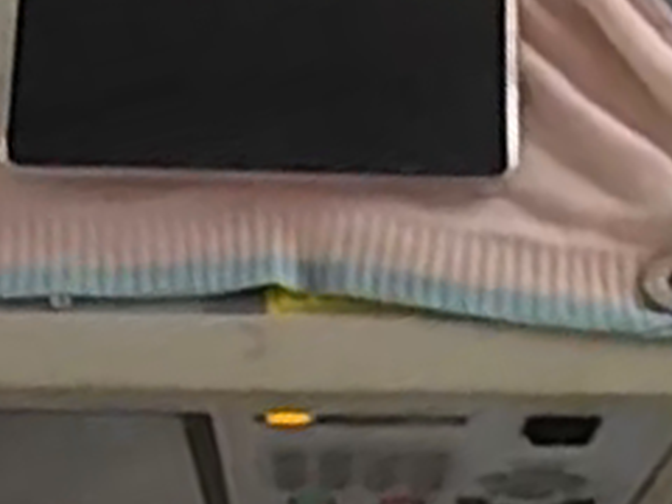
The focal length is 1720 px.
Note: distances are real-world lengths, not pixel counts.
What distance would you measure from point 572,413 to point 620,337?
0.031 m

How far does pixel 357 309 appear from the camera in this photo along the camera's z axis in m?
0.527

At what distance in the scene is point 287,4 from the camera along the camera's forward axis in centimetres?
54.9

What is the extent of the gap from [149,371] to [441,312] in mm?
91

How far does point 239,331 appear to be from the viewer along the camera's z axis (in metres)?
0.524

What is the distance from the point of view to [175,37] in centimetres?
54.4

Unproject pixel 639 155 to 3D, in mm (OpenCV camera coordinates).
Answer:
(94, -30, 535)

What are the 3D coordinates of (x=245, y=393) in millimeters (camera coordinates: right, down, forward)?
(-28, 44, 531)

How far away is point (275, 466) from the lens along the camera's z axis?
601 millimetres

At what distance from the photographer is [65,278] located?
52.8 centimetres

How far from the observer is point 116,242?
1.739 ft

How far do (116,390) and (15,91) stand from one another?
3.82 inches

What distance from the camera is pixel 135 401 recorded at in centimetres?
53.2

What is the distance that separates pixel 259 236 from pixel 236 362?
3.9 centimetres

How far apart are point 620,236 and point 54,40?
0.610 feet

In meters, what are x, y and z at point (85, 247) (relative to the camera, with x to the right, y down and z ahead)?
(-0.077, -0.001, 0.529)

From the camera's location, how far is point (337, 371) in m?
0.526
